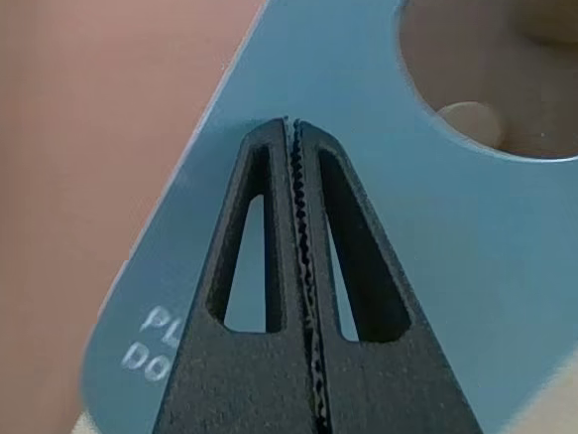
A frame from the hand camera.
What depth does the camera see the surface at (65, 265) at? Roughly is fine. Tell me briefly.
Close to 14 inches.
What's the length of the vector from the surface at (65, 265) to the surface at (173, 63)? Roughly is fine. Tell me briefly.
approx 5 inches
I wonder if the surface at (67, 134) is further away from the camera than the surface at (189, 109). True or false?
True.
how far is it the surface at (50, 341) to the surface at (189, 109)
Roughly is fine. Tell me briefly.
Best guess: 7 inches.
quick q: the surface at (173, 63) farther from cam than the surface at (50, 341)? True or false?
False.
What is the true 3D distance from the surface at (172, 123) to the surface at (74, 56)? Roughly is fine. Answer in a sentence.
They're about 3 inches apart.
